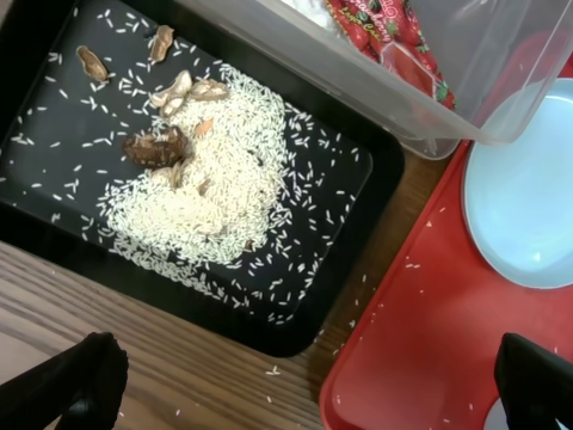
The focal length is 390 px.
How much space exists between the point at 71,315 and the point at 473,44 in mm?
392

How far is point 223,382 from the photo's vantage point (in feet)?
1.080

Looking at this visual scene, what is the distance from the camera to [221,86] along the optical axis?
0.294 metres

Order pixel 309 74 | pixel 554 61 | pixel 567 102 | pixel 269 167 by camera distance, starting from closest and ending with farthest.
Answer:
pixel 554 61, pixel 309 74, pixel 269 167, pixel 567 102

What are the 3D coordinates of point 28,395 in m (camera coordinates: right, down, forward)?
(-0.043, 0.031, 0.068)

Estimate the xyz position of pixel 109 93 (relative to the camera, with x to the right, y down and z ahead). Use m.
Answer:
(-0.127, -0.087, 0.286)

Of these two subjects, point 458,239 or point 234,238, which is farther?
point 458,239

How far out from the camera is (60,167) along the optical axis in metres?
0.289

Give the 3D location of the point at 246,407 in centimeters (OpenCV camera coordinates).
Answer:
(-3.4, 16.6, 33.5)

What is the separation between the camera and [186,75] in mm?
289

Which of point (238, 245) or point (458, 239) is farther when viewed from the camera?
point (458, 239)

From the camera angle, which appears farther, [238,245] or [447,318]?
[447,318]

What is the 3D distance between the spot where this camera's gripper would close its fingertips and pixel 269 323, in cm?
23.8

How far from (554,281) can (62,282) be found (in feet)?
1.378

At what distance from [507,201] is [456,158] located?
0.068 m

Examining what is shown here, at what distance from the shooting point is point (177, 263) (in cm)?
30.9

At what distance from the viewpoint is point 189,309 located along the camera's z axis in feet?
1.001

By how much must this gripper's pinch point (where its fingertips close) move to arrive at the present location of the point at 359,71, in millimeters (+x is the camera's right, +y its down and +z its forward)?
(36, -115, 120)

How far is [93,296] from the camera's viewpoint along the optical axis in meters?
0.306

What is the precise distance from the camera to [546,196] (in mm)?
345

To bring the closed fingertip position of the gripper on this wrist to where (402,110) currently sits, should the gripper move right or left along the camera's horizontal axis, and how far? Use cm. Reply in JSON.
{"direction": "right", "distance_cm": 7.0}

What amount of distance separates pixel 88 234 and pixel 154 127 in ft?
0.308

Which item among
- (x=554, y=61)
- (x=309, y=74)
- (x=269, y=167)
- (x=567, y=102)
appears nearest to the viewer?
(x=554, y=61)

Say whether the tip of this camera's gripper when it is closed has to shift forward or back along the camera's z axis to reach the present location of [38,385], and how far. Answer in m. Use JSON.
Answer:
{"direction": "back", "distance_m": 0.025}

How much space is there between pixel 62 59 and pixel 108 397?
0.267 meters

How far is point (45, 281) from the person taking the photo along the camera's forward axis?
0.983ft

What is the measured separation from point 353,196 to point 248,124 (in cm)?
10.3
